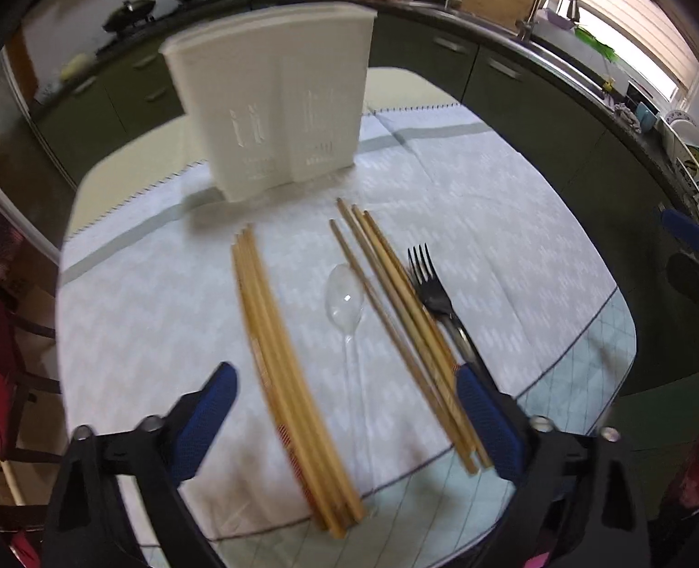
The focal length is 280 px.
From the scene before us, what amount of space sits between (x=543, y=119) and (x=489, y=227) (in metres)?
0.611

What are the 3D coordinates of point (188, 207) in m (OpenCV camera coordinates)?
(-0.156, -0.076, 0.236)

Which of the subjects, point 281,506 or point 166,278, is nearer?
point 281,506

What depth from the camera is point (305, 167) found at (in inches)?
9.47

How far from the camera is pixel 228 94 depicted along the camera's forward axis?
14.4 centimetres

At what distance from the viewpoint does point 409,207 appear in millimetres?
245

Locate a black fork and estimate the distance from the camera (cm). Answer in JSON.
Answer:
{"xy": [433, 292], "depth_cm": 20.5}

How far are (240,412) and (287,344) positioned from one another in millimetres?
59

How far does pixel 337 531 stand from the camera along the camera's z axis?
0.424ft

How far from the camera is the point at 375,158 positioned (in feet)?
0.893

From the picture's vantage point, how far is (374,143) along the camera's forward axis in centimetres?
28.4

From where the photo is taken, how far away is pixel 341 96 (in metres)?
0.183

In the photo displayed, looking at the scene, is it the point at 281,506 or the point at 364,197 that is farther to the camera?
the point at 364,197

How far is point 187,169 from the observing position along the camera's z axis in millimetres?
261

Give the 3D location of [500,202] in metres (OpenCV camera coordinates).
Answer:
(0.159, -0.086, 0.259)

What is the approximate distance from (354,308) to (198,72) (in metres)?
0.196

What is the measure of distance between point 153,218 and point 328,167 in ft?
0.610

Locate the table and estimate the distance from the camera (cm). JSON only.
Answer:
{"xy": [508, 246], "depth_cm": 23.5}

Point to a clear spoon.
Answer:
(345, 296)

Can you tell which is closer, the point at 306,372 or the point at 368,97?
the point at 306,372
